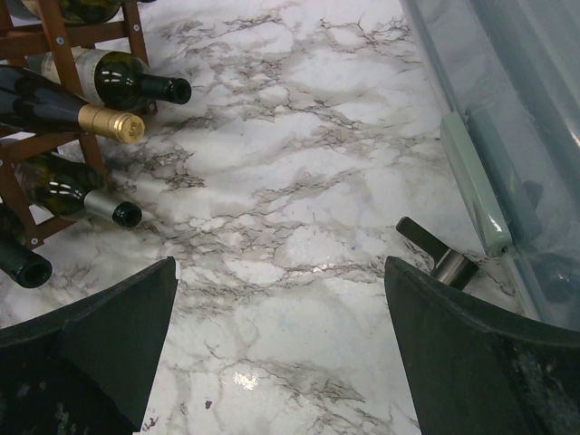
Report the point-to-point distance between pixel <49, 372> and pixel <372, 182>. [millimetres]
Around 338 mm, point to point.
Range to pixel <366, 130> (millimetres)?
Roughly 393 mm.
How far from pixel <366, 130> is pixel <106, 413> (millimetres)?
Estimated: 360 mm.
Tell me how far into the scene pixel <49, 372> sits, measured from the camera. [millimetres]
Approximately 73 mm.
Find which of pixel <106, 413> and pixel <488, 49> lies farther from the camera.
Pixel <488, 49> sits farther back.
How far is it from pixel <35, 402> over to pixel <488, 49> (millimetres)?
That's roughly 224 mm.
